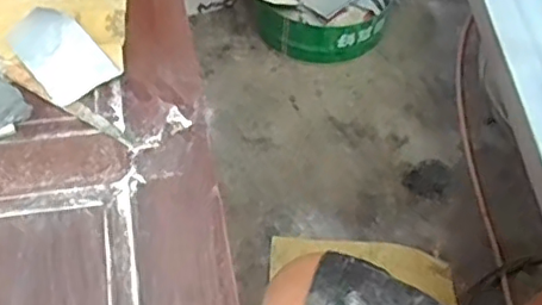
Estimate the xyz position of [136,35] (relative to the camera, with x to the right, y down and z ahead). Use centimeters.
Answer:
(-14.2, -12.4, 72.6)

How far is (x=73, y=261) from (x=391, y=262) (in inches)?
23.26

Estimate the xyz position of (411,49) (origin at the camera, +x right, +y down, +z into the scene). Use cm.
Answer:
(26.7, -19.5, 130.3)

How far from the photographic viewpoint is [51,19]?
0.696 m

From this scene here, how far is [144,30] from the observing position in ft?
2.395

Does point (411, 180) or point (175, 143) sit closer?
point (175, 143)

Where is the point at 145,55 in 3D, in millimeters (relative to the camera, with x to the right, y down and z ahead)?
(-130, -101, 711)

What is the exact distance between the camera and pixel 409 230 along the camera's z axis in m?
1.073

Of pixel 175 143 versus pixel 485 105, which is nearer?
pixel 175 143

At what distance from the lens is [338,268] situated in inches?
20.37

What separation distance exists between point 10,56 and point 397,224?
25.16 inches

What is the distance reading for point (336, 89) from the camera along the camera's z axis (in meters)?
1.251

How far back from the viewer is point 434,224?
107.4 cm

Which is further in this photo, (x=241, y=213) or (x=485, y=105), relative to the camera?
(x=485, y=105)

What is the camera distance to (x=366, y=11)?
1277mm

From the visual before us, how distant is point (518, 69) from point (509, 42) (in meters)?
0.053

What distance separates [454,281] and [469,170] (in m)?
0.214

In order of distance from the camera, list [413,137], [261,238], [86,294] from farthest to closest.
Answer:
[413,137], [261,238], [86,294]

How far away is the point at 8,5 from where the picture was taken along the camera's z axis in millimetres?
741

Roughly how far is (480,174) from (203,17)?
602mm

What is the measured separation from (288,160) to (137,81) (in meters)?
0.513

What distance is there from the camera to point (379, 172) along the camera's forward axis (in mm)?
1136

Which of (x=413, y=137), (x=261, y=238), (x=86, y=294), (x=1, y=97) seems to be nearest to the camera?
(x=86, y=294)
